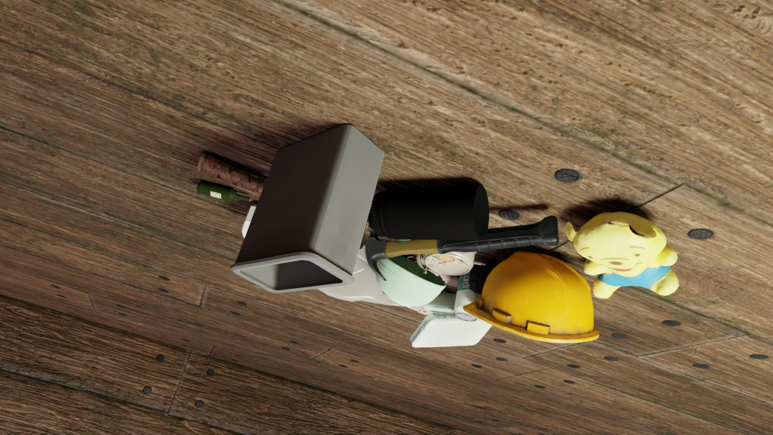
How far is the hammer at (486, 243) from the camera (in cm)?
92.8
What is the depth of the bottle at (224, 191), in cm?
107.6
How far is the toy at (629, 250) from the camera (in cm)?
88.5
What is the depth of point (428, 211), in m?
0.868
